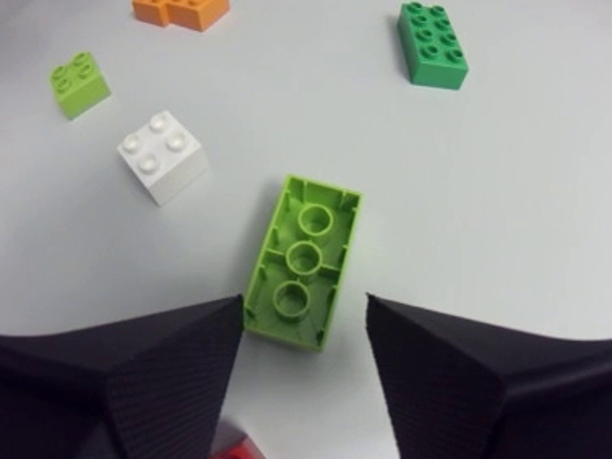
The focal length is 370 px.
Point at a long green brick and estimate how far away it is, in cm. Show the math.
Location: (297, 274)
Edges: (280, 339), (322, 183)
Span in the image = √((322 − 280)² + (339 − 183)²) = 162 px
Real span ≈ 6.3 cm
Distance = focal length × real span ÷ span in the image = 370 × 6.3 ÷ 162 = 14.4 cm
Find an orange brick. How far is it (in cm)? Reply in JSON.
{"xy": [197, 2], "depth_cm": 20.5}
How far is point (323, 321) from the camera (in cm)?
13.2
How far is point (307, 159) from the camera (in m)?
0.179
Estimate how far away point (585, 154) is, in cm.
19.2
